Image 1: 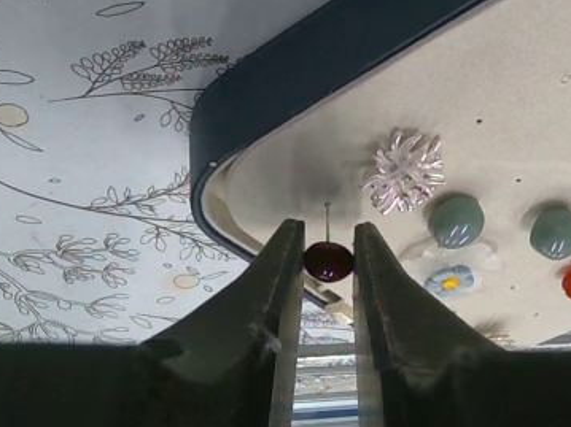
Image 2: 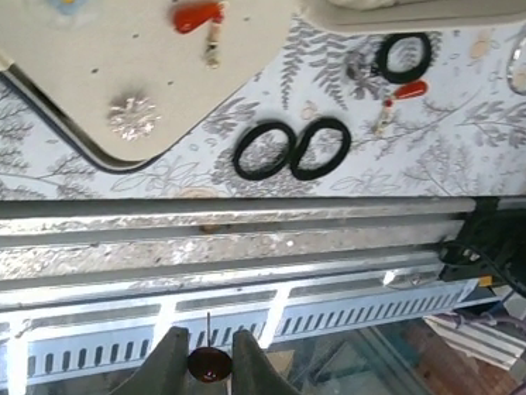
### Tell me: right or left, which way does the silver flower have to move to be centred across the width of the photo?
right

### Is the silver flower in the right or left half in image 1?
right

